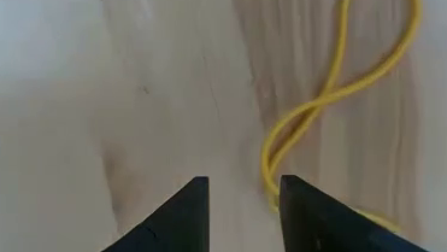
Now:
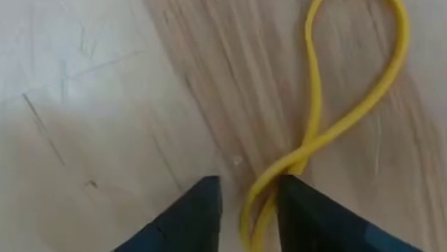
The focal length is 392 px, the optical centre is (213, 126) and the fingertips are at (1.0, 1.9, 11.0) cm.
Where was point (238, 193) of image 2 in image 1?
[262, 127]
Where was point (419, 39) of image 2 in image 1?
[421, 28]
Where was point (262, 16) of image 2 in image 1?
out of view
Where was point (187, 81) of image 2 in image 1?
[242, 19]
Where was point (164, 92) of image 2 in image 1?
[221, 24]
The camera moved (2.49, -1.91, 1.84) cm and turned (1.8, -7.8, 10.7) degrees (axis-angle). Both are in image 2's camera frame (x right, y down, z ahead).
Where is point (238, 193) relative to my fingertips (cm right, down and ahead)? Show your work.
Match in image 1: (262, 127)
Lens distortion: small
With the camera's turn undone = (262, 127) rotated by (-1.8, 7.8, -10.7) degrees = (318, 125)
Disparity in x = 318 - 238 = 80 px
Pixels from centre = 318 - 213 = 105 px
Depth = (focal length · move right - pixels from centre · move ahead) / disparity = (392 · 2.49 - 105 · 1.84) / 80 = (976.08 - 193.2) / 80 = 782.88 / 80 = 9.8 cm
Right of the camera = (x - centre x) · depth / focal length = (238 - 213) · 9.8 / 392 = 0.6 cm
Down from the camera = (y - centre y) · depth / focal length = (193 - 126) · 9.8 / 392 = 1.7 cm
Offset = (right, down, depth) - fingertips = (0.6, 1.7, 9.8) - (1.0, 1.9, 11.0) = (-0.4, -0.2, -1.2) cm
Is that point where the fingertips would close? yes
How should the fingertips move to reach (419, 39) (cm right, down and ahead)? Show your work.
Match in image 1: (421, 28)
Lens distortion: small
With the camera's turn undone = (421, 28) rotated by (-1.8, 7.8, -10.7) degrees = (469, -11)
Disparity in x = 469 - 419 = 50 px
Pixels from centre = 469 - 213 = 256 px
Depth = (focal length · move right - pixels from centre · move ahead) / disparity = (392 · 2.49 - 256 · 1.84) / 50 = (976.08 - 471.04) / 50 = 505.04 / 50 = 10.1 cm
Right of the camera = (x - centre x) · depth / focal length = (419 - 213) · 10.1 / 392 = 5.3 cm
Down from the camera = (y - centre y) · depth / focal length = (39 - 126) · 10.1 / 392 = -2.2 cm
Offset = (right, down, depth) - fingertips = (5.3, -2.2, 10.1) - (1.0, 1.9, 11.0) = (4.3, -4.1, -0.9) cm
Is that point where the fingertips would close? no
